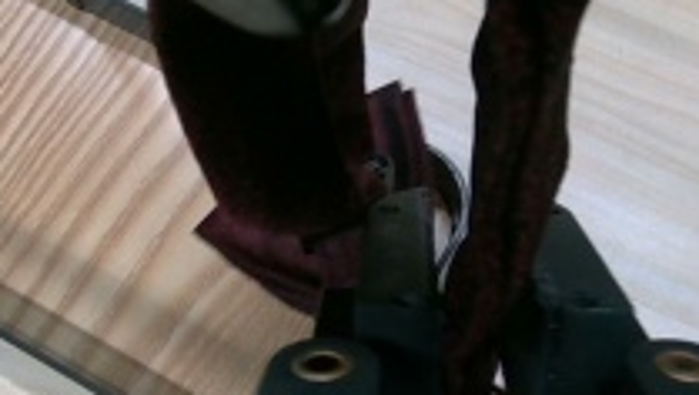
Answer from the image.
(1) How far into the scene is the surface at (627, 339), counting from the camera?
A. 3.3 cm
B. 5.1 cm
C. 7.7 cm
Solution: C
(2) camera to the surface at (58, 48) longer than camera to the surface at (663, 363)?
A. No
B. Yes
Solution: B
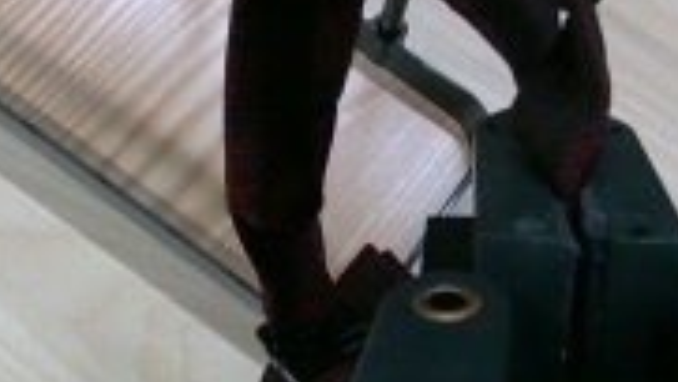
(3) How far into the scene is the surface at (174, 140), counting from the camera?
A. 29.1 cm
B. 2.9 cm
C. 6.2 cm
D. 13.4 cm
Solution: A
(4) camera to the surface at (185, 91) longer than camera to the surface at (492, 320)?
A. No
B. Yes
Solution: B
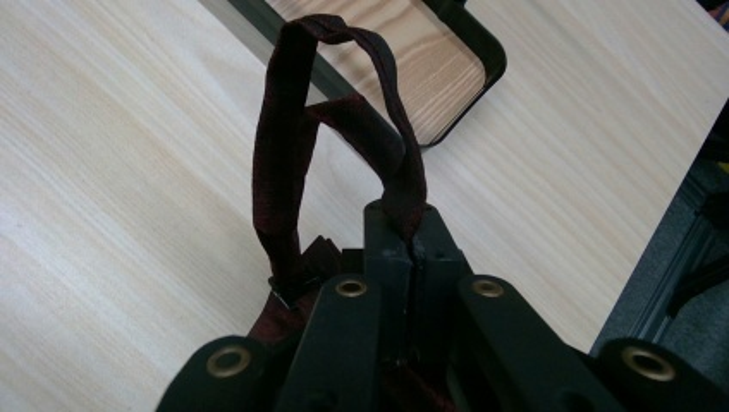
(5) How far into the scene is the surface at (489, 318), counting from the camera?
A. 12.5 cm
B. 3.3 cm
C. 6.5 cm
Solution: C
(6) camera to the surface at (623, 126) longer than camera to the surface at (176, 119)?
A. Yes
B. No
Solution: A
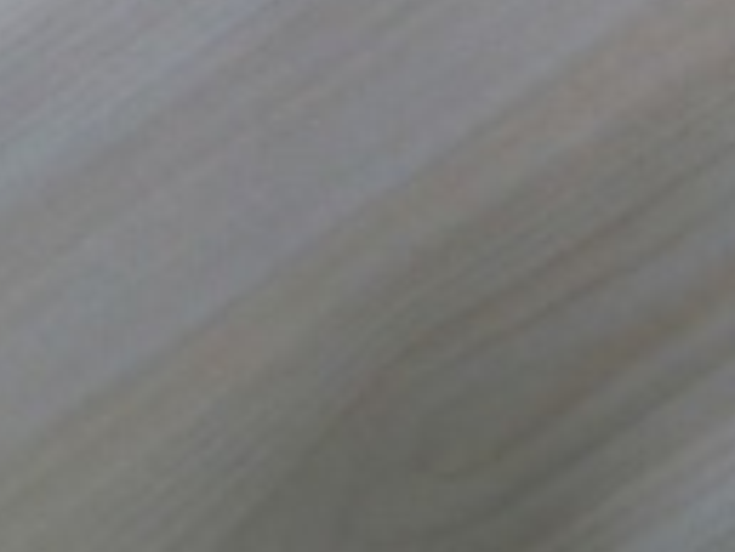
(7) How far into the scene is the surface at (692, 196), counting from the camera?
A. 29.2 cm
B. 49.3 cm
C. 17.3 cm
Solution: C
